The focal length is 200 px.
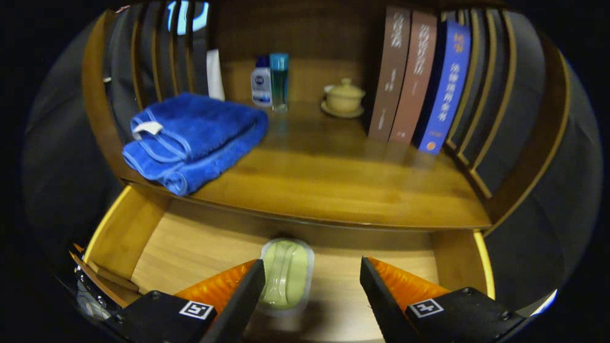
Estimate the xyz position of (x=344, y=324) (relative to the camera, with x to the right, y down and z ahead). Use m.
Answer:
(0.046, 0.213, 0.172)

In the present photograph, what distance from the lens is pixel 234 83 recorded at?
1.410 ft

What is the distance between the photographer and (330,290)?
21.2 cm

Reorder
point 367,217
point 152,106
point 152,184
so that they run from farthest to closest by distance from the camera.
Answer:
point 152,106 → point 152,184 → point 367,217

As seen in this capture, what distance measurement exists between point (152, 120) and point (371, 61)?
0.421 metres

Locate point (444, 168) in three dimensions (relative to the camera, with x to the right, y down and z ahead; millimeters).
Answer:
(211, -8, 253)

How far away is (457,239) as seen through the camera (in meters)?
0.202

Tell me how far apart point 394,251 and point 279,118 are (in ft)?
1.074

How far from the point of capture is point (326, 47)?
0.343 meters

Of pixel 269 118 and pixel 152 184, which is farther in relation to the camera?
pixel 269 118

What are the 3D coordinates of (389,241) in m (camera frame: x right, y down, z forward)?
(0.126, 0.121, 0.267)

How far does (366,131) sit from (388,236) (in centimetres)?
20.5

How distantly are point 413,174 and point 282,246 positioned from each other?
20.7 cm

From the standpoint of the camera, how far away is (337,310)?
189 millimetres

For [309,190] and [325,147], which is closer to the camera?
[309,190]

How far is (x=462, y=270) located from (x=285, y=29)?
22.61 inches

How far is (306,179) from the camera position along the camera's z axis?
0.227 m

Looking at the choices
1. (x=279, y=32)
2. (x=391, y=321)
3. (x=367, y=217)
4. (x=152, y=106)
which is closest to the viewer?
(x=391, y=321)

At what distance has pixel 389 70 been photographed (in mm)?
233

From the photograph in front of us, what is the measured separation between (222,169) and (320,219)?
13.5cm

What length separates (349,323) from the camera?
6.75 inches

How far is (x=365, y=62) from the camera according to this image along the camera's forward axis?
351 millimetres

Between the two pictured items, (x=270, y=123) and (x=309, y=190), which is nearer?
(x=309, y=190)
